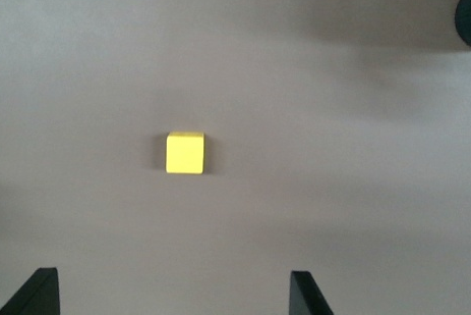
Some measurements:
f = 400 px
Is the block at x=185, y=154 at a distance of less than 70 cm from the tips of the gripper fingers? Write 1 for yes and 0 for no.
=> 1
